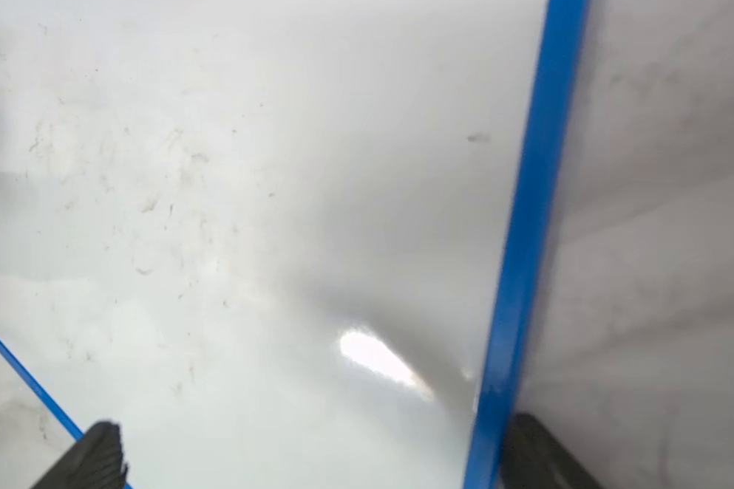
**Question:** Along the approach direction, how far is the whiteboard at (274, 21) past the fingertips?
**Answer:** The whiteboard at (274, 21): 0.066 meters.

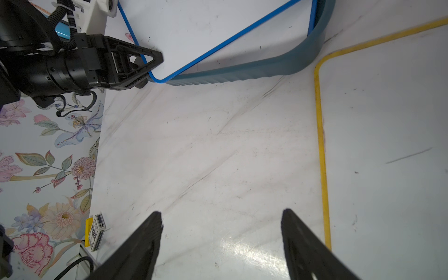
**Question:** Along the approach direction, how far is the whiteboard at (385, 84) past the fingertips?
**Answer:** The whiteboard at (385, 84): 0.115 meters.

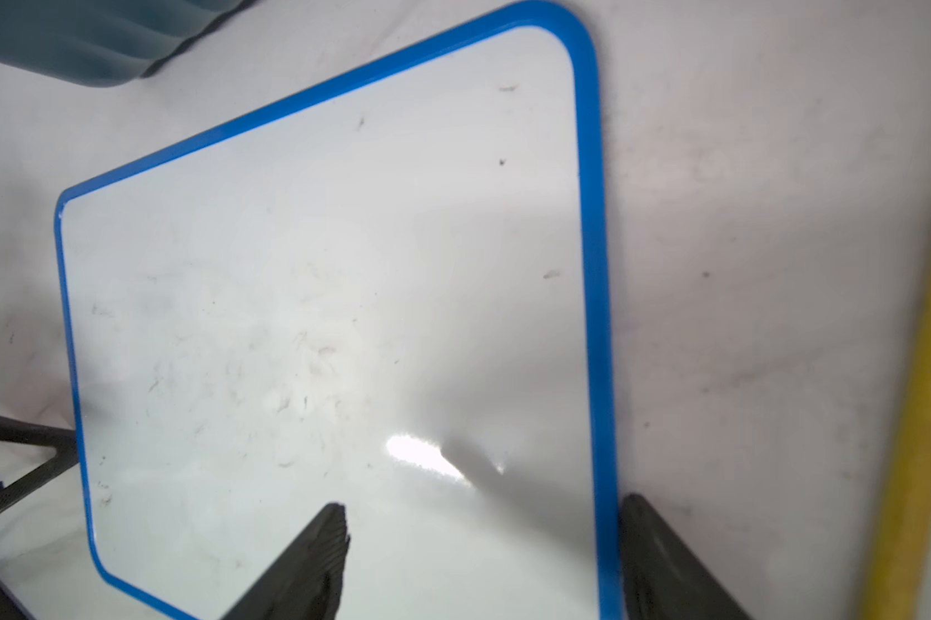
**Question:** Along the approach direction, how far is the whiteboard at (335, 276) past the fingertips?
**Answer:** The whiteboard at (335, 276): 0.066 meters.

